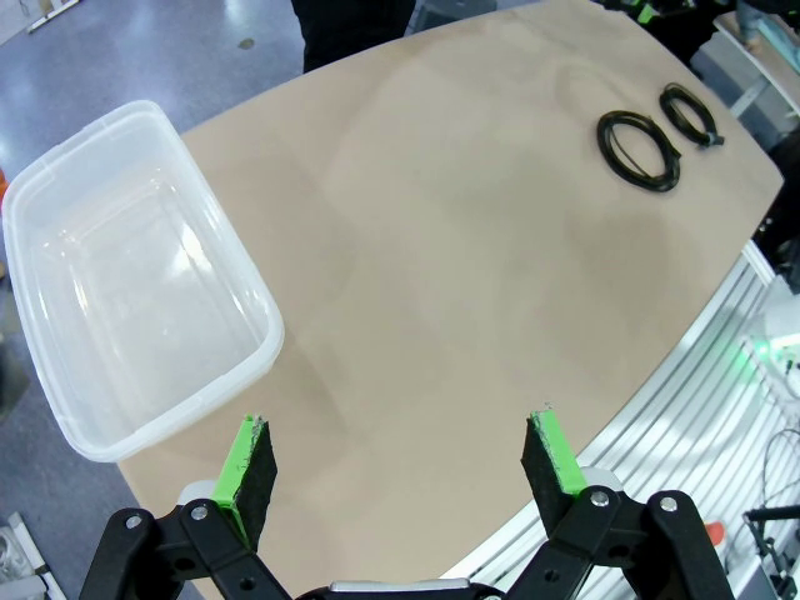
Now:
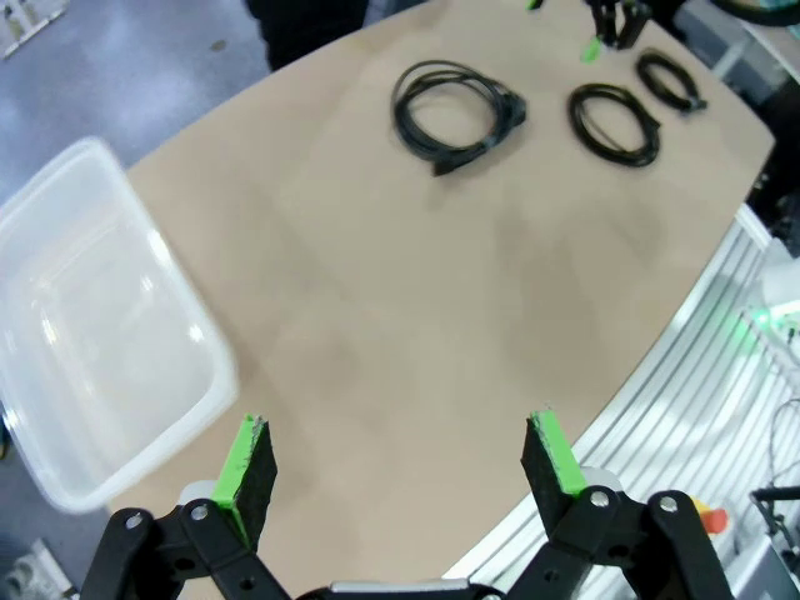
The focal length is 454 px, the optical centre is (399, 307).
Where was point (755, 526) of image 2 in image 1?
[746, 548]
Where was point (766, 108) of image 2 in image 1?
[776, 152]
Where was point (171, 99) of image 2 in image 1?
[196, 91]
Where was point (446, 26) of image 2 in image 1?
[489, 44]
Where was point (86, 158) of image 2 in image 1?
[140, 117]
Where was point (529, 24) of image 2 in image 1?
[565, 50]
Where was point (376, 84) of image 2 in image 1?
[422, 89]
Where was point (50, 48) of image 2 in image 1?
[79, 26]
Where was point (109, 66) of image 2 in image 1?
[136, 52]
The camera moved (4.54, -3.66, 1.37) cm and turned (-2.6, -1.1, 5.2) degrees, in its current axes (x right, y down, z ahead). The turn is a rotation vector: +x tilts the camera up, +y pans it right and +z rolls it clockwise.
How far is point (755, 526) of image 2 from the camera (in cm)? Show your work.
Match in image 1: (746, 548)
Lens distortion: too large to triangulate
Depth by eye ≈ 54.1 cm
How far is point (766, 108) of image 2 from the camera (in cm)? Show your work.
Match in image 1: (776, 152)
Lens distortion: too large to triangulate
Depth by eye ≈ 182.2 cm
